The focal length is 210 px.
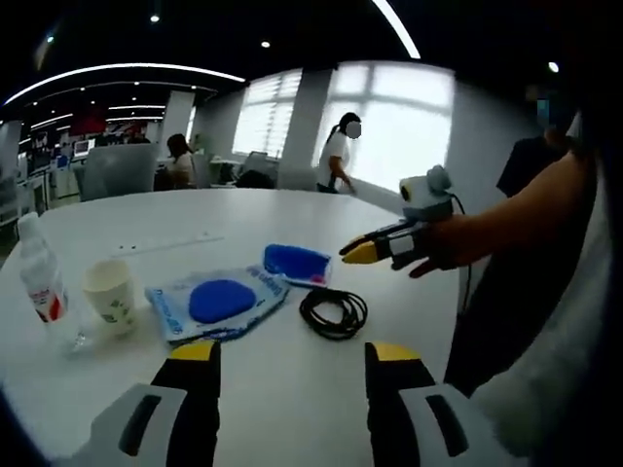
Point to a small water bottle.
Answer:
[40, 288]

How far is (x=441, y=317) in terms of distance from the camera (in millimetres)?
367

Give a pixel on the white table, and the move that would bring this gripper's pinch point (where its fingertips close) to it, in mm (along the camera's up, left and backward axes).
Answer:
(291, 209), offset (196, 53, -722)

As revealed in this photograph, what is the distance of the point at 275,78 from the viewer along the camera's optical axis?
3009 millimetres

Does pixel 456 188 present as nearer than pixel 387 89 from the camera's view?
Yes

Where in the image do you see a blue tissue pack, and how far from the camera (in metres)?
(297, 265), 0.421 metres

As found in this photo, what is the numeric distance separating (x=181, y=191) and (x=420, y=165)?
2.18 m

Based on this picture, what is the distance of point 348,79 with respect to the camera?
2.18 m

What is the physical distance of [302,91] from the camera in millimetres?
2663

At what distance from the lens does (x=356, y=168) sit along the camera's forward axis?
7.898 feet

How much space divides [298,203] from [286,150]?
2.50m

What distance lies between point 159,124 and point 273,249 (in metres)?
6.40

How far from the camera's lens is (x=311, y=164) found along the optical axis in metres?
2.81

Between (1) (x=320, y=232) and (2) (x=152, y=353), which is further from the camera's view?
(1) (x=320, y=232)

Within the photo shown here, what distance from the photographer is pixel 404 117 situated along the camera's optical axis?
6.057 ft

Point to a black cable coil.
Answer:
(335, 313)

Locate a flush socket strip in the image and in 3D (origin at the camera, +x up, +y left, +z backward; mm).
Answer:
(165,241), at (7, 334, -416)

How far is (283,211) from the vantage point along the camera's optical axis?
2.629ft

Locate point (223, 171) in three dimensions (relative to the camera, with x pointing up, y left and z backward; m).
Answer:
(1.019, 1.134, -2.598)

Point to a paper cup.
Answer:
(110,295)

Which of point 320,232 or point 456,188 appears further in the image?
point 456,188

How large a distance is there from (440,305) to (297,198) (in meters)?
0.84

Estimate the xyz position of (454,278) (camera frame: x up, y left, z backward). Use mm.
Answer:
(-117, -517, -572)
